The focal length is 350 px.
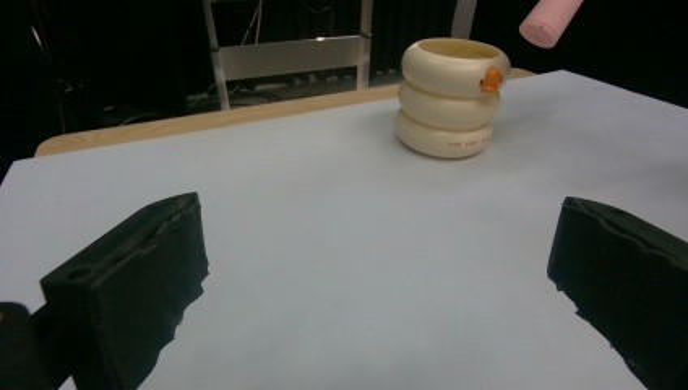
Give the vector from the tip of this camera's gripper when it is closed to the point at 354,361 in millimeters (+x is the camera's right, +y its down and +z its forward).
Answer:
(-4, 81, 74)

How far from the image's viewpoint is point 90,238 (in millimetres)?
256

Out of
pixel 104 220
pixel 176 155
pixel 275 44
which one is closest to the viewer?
pixel 104 220

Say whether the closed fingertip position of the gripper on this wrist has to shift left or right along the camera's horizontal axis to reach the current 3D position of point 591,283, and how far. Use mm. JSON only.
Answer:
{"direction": "right", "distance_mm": 45}

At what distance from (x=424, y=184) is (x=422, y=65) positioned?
108 millimetres

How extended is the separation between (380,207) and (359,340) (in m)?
0.12

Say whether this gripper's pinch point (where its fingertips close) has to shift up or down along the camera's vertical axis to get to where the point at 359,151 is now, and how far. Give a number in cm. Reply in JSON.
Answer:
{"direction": "up", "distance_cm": 5.3}

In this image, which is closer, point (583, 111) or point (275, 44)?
point (583, 111)

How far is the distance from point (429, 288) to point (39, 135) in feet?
4.57

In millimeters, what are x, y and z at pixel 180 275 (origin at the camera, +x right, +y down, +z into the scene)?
(-35, 17, 76)

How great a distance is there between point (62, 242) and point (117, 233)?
0.24m

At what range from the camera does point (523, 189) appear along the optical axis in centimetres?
32.2

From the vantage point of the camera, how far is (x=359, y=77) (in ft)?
6.25

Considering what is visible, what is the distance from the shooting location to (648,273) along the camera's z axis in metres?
0.07

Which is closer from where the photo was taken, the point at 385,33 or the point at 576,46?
the point at 576,46

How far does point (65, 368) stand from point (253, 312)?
0.520ft

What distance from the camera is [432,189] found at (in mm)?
317

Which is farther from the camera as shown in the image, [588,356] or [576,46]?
[576,46]

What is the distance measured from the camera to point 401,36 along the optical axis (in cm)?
233.7

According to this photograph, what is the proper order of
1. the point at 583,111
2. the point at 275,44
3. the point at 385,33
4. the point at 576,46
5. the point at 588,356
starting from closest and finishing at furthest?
the point at 588,356 → the point at 583,111 → the point at 576,46 → the point at 275,44 → the point at 385,33

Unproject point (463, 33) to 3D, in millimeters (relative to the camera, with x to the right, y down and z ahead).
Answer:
(801, -1088, 2356)

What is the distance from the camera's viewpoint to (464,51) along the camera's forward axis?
368 millimetres

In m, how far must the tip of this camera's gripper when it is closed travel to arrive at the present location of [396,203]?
0.19

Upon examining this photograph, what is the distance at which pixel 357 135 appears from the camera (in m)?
0.40

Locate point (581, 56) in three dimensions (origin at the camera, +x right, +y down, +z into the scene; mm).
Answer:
(633, -371, 930)

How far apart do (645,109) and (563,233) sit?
0.56 metres

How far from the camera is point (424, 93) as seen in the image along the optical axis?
33.1 cm
